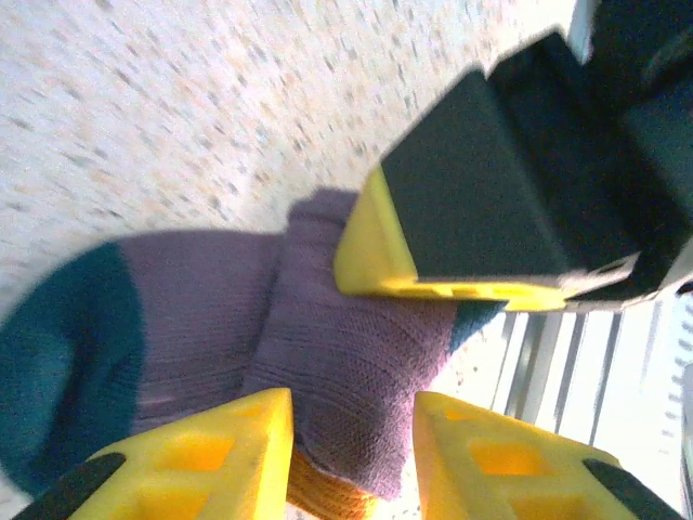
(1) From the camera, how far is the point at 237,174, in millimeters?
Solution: Approx. 149 millimeters
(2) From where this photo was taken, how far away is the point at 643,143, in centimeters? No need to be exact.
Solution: Approx. 7 centimeters
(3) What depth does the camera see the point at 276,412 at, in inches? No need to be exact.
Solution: Approx. 3 inches
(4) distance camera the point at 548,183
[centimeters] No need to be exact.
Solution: Approx. 9 centimeters
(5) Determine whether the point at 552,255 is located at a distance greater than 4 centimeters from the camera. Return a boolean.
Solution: True
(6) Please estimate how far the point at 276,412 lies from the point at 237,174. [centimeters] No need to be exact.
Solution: Approx. 10 centimeters
